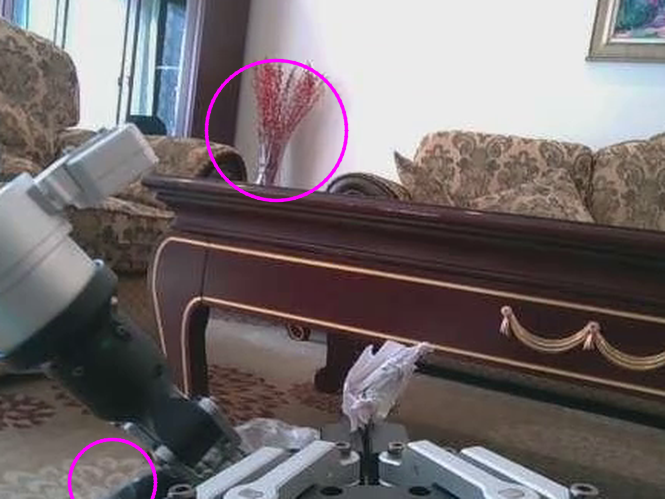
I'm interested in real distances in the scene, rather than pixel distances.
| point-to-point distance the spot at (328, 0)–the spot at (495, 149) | 4.3 ft |
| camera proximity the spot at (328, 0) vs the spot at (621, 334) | The spot at (621, 334) |
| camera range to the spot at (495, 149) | 8.5 ft |
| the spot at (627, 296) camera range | 2.5 ft |
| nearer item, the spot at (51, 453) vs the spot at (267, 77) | The spot at (51, 453) |
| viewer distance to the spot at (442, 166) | 8.7 ft |
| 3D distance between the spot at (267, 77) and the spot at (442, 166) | 3.4 ft |
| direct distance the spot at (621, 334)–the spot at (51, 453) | 3.1 ft |
